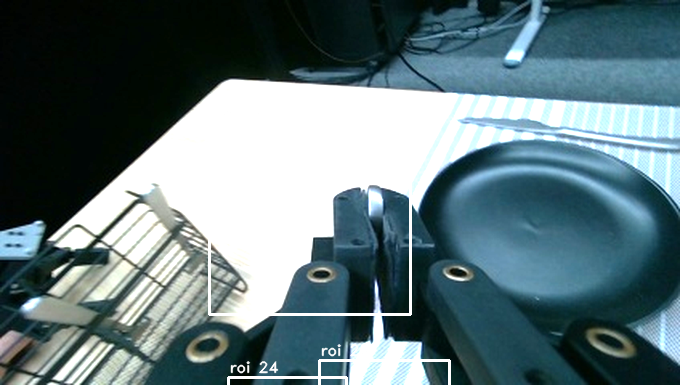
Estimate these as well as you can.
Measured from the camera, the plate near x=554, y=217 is 32.9 centimeters away.
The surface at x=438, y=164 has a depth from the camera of 42.5 centimeters.
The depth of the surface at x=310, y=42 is 167.7 centimeters.
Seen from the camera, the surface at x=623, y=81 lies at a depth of 128.6 centimeters.
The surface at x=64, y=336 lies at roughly 41.9 centimeters from the camera.
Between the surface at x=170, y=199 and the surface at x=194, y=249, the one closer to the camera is the surface at x=194, y=249.
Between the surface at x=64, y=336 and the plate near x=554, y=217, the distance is 56.4 centimeters.
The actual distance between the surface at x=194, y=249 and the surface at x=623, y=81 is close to 159.5 centimeters.
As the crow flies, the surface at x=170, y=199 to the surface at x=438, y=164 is 39.3 centimeters.
